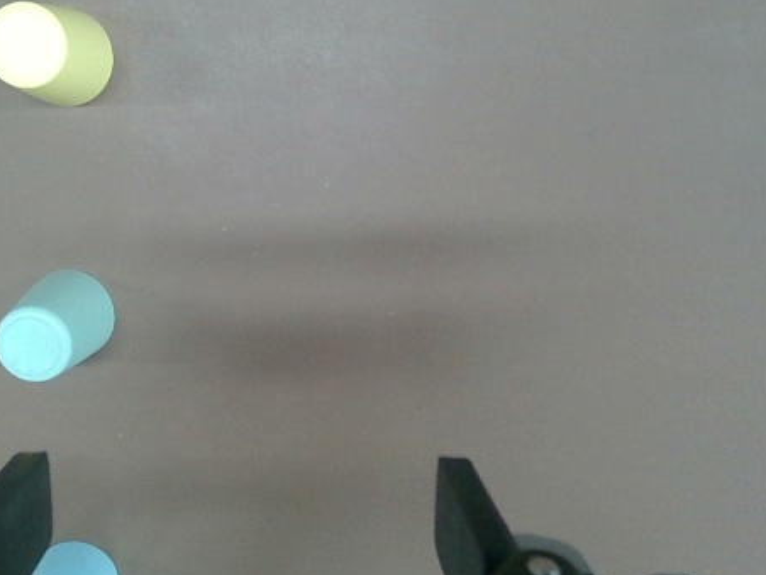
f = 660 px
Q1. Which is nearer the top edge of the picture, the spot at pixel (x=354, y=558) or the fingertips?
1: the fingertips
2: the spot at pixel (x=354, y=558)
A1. 1: the fingertips

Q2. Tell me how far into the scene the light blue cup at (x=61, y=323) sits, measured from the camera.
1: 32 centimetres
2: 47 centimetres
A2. 2: 47 centimetres

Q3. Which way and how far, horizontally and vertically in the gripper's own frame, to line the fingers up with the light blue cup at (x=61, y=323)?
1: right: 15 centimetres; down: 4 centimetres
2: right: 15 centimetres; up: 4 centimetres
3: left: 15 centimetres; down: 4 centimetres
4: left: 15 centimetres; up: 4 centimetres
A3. 3: left: 15 centimetres; down: 4 centimetres

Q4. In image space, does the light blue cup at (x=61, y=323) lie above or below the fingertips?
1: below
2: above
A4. 2: above

